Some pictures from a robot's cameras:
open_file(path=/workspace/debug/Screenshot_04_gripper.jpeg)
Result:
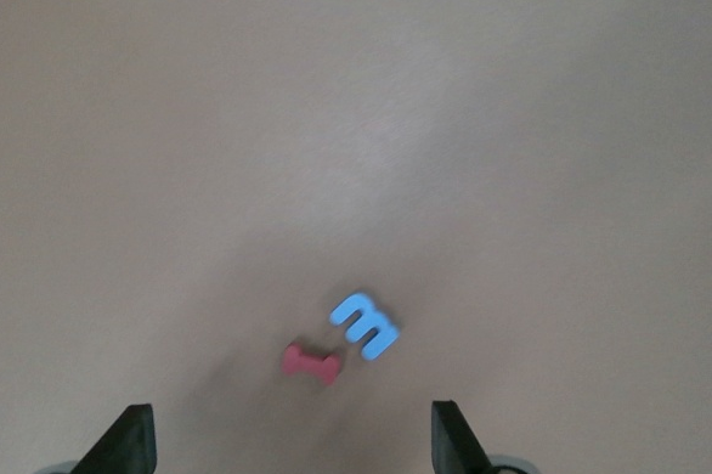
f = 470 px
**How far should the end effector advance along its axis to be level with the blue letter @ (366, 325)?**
0.104 m

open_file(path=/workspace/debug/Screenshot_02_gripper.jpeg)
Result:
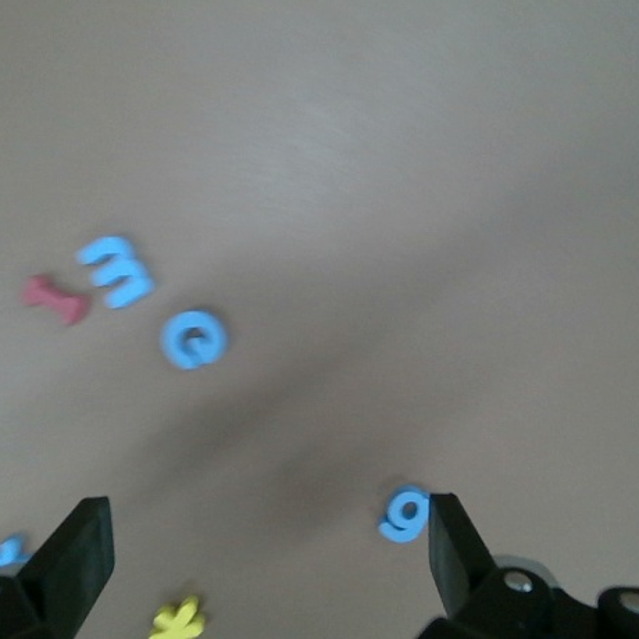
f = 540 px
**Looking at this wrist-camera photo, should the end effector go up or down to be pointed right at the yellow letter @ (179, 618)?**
down

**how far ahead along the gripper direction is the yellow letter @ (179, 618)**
0.148 m

